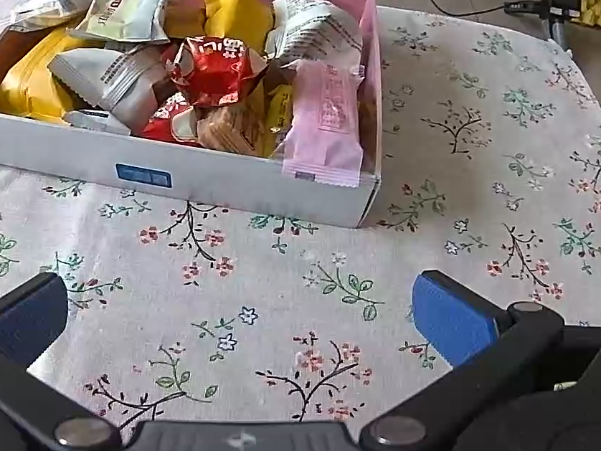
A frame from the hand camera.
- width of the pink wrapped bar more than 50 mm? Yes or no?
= No.
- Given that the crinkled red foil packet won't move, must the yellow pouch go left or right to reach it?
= right
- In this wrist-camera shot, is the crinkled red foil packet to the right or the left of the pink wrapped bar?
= left
